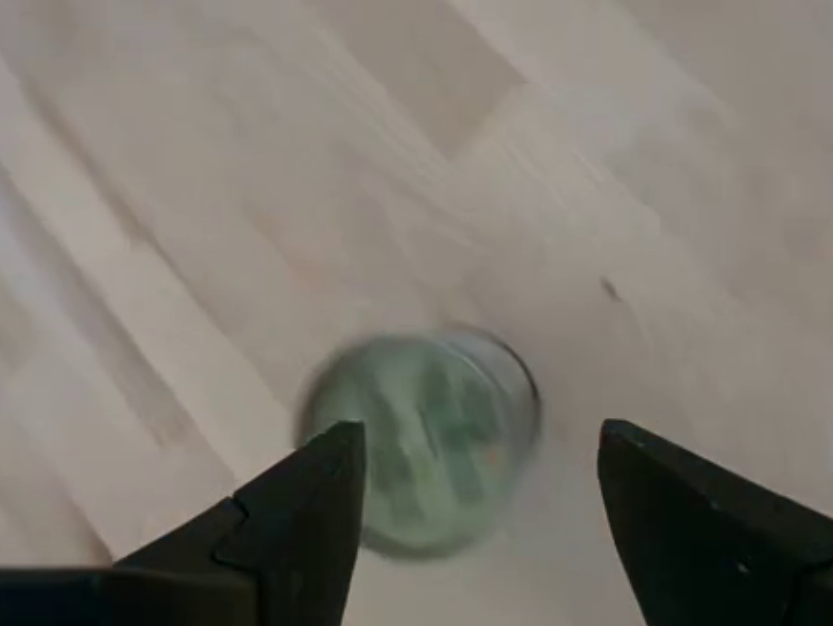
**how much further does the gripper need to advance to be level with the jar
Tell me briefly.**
9.4 cm ahead.

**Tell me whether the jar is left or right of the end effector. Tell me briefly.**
Should be left.

